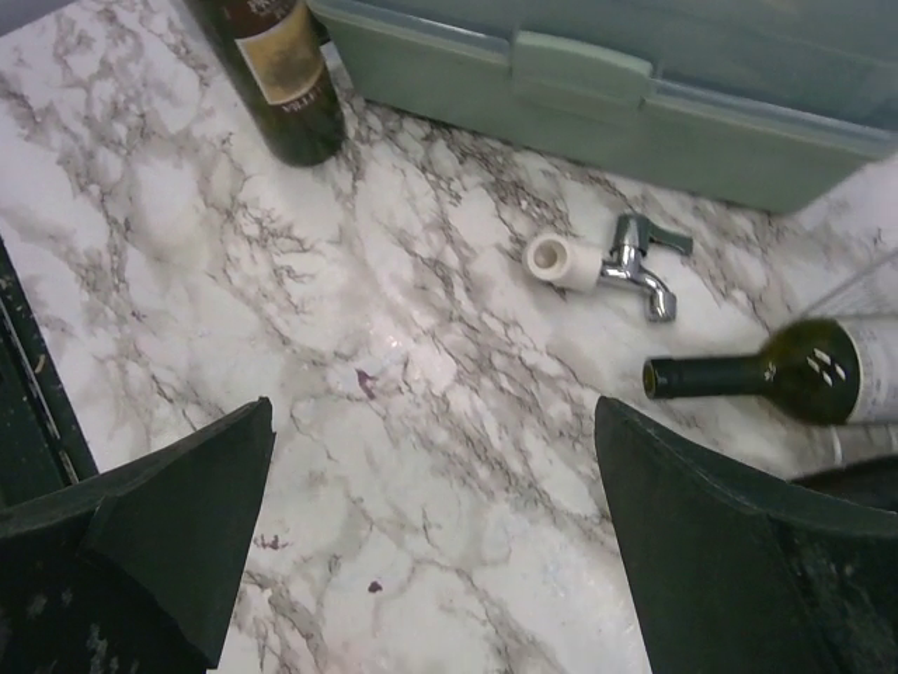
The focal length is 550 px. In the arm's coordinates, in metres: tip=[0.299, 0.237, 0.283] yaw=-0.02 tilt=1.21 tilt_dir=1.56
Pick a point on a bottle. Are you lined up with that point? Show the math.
Bottle: pixel (263, 41)
Where the gripper would land, going straight down: (457, 490)
Error right in the image ≈ -0.120 m
Error up in the image ≈ 0.273 m
Image right, in the arm's axes = (cos(yaw), sin(yaw)) = (cos(-0.02), sin(-0.02)) = (1.000, -0.020)
Image up, in the arm's axes = (-sin(yaw), cos(yaw)) = (0.020, 1.000)
Move = error right * image right + error up * image up = -0.120 * (1.000, -0.020) + 0.273 * (0.020, 1.000) = (-0.115, 0.275) m
Target = tip + move = (0.299, 0.237) + (-0.115, 0.275) = (0.184, 0.512) m
Distance to move = sqrt((-0.115)^2 + 0.275^2) = 0.298 m
Lined up (within 0.02 m)? 0.298 >= 0.02, so no
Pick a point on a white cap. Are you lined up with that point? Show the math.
White cap: pixel (563, 263)
Where the gripper would land, going straight down: (457, 490)
Error right in the image ≈ 0.080 m
Error up in the image ≈ 0.156 m
Image right, in the arm's axes = (cos(yaw), sin(yaw)) = (cos(-0.02), sin(-0.02)) = (1.000, -0.020)
Image up, in the arm's axes = (-sin(yaw), cos(yaw)) = (0.020, 1.000)
Move = error right * image right + error up * image up = 0.080 * (1.000, -0.020) + 0.156 * (0.020, 1.000) = (0.083, 0.154) m
Target = tip + move = (0.299, 0.237) + (0.083, 0.154) = (0.382, 0.391) m
Distance to move = sqrt(0.083^2 + 0.154^2) = 0.175 m
Lined up (within 0.02 m)? 0.175 >= 0.02, so no
